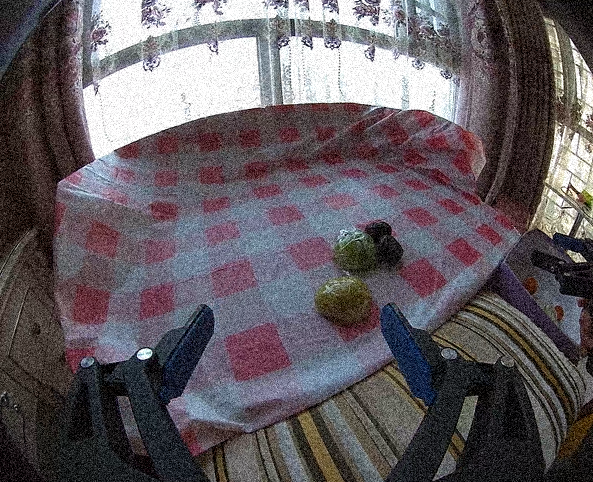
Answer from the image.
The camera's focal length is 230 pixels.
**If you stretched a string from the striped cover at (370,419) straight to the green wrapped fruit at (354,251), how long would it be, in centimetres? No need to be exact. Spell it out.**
Nineteen centimetres

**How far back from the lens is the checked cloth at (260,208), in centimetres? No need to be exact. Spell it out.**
Forty-three centimetres

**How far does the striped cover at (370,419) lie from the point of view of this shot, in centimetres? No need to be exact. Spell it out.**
Fourteen centimetres

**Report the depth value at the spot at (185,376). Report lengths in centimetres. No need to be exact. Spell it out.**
Seven centimetres

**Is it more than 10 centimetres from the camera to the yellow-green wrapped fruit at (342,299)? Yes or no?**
Yes

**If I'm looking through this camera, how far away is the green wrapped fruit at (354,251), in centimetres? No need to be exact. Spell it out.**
Twenty-eight centimetres

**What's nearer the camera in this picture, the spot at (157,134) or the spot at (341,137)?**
The spot at (157,134)

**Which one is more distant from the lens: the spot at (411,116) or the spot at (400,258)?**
The spot at (411,116)

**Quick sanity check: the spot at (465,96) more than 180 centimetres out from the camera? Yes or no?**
No

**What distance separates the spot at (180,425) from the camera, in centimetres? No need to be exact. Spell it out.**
Thirteen centimetres

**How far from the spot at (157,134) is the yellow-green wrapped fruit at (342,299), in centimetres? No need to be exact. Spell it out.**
Sixty centimetres

